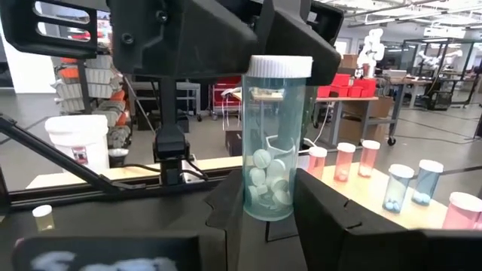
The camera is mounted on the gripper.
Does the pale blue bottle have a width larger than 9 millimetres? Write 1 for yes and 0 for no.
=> 1
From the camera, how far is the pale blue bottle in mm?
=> 89 millimetres
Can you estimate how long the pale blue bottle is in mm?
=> 62 millimetres
